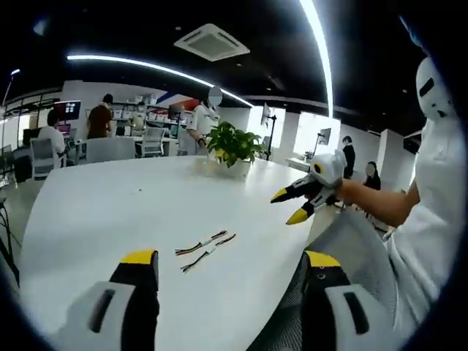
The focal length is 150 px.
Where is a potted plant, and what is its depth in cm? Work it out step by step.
Position in the image: (235, 146)
Opposite edges: (210, 130), (250, 162)
Span in the image = √((250 - 210)² + (162 - 130)²) = 51 px
Real span ≈ 31.7 cm
Distance from the camera = focal length · real span / span in the image = 150 · 31.7 / 51 = 93.2 cm
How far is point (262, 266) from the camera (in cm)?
30.6
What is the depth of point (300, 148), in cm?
490.4
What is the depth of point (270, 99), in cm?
514.5
